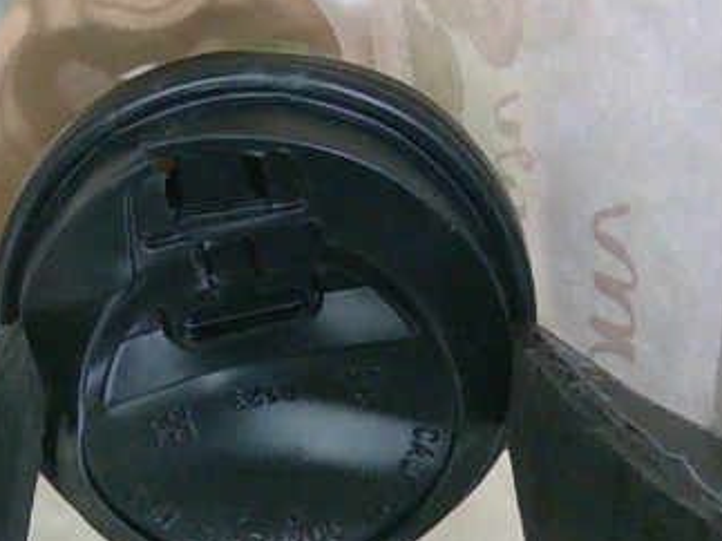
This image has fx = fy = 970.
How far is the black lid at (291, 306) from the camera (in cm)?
14.4
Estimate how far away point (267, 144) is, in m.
0.132
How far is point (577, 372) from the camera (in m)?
0.121
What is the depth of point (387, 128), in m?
0.140
